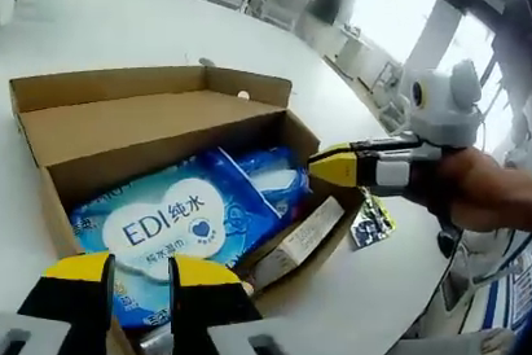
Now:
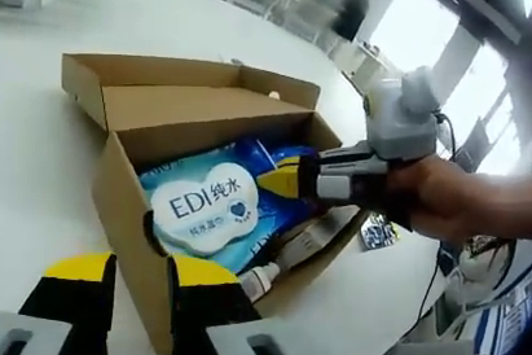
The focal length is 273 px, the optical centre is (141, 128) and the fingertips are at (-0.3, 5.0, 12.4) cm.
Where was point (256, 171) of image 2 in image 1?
[223, 184]
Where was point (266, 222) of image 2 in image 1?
[234, 239]
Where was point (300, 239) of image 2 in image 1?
[275, 254]
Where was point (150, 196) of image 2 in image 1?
[103, 225]
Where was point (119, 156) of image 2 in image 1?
[51, 191]
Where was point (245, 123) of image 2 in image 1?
[204, 134]
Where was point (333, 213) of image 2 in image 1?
[315, 218]
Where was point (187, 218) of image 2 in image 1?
[142, 244]
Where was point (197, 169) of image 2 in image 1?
[153, 189]
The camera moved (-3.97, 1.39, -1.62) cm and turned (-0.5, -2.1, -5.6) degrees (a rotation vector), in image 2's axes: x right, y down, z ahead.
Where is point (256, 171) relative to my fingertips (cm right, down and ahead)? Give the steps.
Same point in image 1: (223, 184)
Lens distortion: too large to triangulate
Depth by eye ≈ 25.5 cm
Right of the camera ≈ 11.6 cm
Down from the camera ≈ 4.4 cm
Offset = (right, down, depth) − fingertips = (11.6, 4.4, 25.5) − (-0.3, 5.0, 12.4) = (11.9, -0.6, 13.1) cm
Would the fingertips close on that exact spot? no
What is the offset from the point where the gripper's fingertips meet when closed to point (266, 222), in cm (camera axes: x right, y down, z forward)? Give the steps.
Same point in image 1: (234, 239)
Lens distortion: too large to triangulate
Depth by eye ≈ 22.4 cm
Right of the camera ≈ 11.5 cm
Down from the camera ≈ 8.7 cm
Offset = (right, down, depth) − fingertips = (11.5, 8.7, 22.4) − (-0.3, 5.0, 12.4) = (11.8, 3.7, 10.0) cm
Would the fingertips close on that exact spot? no
